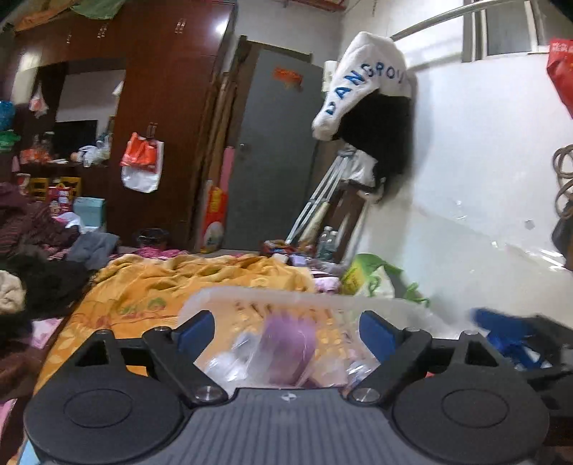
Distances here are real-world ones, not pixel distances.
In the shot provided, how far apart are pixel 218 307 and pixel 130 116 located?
2199 millimetres

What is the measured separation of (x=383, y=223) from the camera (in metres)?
1.276

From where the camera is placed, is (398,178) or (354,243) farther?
(354,243)

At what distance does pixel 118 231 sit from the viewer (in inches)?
77.85

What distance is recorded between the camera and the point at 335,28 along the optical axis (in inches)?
80.98

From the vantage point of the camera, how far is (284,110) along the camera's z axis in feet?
7.281

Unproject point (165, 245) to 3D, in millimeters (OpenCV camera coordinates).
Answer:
(-995, -72, 2043)

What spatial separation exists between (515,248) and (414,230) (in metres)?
0.513

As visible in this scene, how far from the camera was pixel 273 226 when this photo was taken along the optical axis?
8.506 ft

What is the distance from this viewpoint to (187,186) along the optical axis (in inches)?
79.78

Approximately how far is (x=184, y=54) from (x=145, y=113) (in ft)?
1.934

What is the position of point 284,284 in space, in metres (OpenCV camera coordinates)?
(-0.006, 0.113, 0.982)

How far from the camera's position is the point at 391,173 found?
1145mm

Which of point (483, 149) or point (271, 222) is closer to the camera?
point (483, 149)

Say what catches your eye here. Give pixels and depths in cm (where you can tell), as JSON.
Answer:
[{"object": "purple wrapped box", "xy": [288, 349]}, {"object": "white slotted basket", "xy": [380, 306]}, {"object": "blue bag", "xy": [509, 336]}, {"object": "orange blanket", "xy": [172, 286], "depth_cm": 91.4}, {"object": "white wall", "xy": [484, 179], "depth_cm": 68.4}]

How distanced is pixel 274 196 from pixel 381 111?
158.9 centimetres

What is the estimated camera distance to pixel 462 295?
0.748m

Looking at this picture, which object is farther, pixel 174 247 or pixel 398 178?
pixel 174 247
